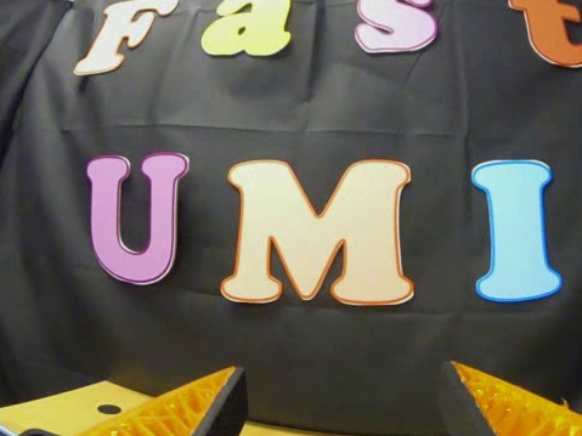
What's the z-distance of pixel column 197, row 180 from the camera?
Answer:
roughly 77.3 cm
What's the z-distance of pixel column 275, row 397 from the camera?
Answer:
roughly 69.7 cm
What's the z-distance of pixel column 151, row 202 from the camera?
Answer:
roughly 77.5 cm
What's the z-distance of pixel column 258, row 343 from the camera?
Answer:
roughly 71.0 cm
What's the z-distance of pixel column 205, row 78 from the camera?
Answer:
roughly 82.1 cm
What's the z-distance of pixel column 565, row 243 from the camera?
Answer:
roughly 59.3 cm
